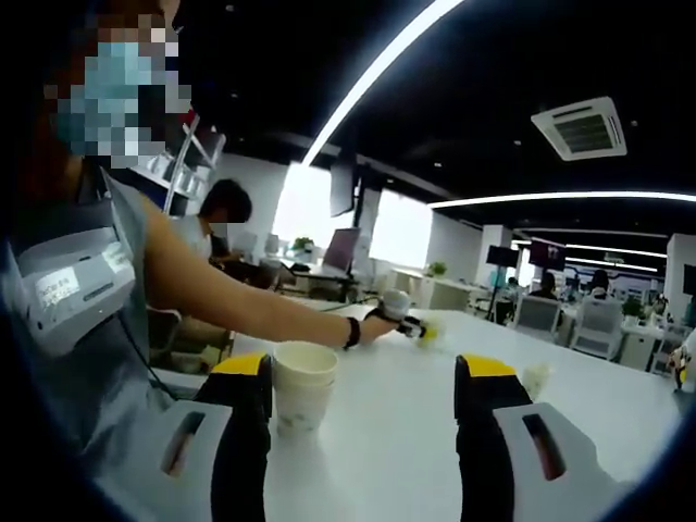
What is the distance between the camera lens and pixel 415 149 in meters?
3.672

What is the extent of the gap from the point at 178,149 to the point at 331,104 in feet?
7.051

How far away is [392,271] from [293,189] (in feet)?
9.760

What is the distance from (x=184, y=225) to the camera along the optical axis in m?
0.842

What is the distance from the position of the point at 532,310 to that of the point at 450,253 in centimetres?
469.6

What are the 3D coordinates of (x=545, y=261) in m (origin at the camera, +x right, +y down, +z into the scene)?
(2.448, 0.087, 2.277)

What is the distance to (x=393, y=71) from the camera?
1.952m

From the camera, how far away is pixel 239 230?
4581mm

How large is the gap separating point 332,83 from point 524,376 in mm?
3201

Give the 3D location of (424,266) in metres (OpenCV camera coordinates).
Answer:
(1.876, 0.340, 6.301)

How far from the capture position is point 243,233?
437.3 cm

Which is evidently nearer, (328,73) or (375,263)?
(328,73)

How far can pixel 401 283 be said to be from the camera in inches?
199.52

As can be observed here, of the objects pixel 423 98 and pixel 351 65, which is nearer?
pixel 351 65

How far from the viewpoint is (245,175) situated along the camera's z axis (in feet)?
14.925

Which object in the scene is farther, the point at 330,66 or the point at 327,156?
the point at 327,156

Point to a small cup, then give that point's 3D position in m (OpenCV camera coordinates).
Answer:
(534, 377), at (0.334, 0.233, 0.292)

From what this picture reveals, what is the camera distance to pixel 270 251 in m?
3.117
